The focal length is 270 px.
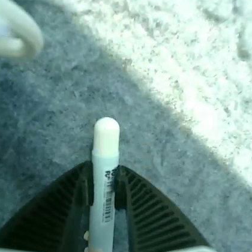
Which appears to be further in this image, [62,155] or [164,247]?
[62,155]

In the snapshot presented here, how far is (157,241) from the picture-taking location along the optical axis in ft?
0.273

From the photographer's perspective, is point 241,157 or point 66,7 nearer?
point 66,7

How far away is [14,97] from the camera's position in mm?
127

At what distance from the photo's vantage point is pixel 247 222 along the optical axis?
0.150 metres

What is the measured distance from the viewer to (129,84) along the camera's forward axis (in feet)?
0.421

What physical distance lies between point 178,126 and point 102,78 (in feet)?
0.146

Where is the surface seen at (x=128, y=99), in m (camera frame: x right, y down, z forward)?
(0.001, -0.013, 0.130)

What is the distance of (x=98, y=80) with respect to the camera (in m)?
0.127

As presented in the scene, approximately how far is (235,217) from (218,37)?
0.095 meters

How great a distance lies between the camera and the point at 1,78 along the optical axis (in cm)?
12.4

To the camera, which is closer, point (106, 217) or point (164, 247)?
point (164, 247)

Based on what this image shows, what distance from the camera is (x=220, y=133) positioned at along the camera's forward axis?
137 millimetres

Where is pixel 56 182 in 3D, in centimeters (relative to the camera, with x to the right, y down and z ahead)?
(-2.8, 2.3, 11.0)

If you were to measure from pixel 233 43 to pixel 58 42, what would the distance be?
8.1 centimetres

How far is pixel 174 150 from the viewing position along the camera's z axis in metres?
0.138
